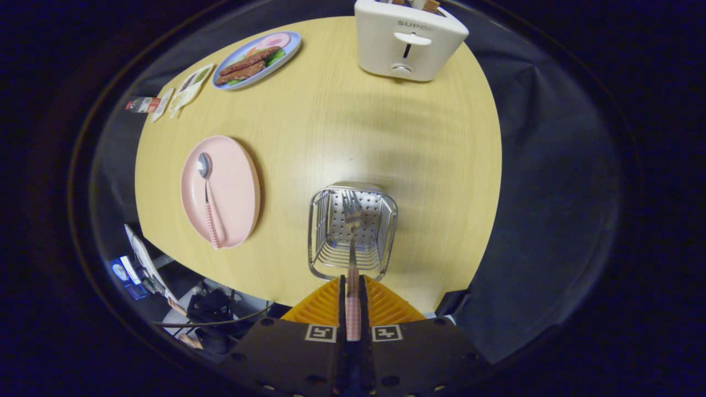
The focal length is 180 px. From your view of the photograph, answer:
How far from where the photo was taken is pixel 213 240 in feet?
0.775

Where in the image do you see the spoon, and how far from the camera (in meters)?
(207, 198), 0.246 meters

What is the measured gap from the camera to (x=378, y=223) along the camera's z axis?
0.253 m

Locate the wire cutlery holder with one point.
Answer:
(353, 231)

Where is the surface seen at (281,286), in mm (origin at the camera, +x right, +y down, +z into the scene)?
(-144, 178, 275)

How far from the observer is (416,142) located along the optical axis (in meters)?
0.239

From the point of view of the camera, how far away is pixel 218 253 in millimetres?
265

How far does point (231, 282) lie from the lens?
274 mm

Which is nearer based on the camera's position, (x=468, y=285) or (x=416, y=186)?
(x=416, y=186)

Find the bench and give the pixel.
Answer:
[353,127]

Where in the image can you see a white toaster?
(408, 41)

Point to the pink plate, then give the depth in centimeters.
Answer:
(232, 190), 24.7 centimeters

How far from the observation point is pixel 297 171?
0.246 m

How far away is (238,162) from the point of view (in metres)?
0.237

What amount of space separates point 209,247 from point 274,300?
0.187 m

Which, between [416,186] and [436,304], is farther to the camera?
[436,304]

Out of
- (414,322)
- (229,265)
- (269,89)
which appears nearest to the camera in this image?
(414,322)

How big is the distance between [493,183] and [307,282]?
38.8cm

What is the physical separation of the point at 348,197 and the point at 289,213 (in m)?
0.097

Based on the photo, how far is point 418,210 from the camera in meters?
0.257

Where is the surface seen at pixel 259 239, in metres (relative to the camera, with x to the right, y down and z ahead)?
(-0.166, 0.070, 0.261)

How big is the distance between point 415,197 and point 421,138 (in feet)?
0.342
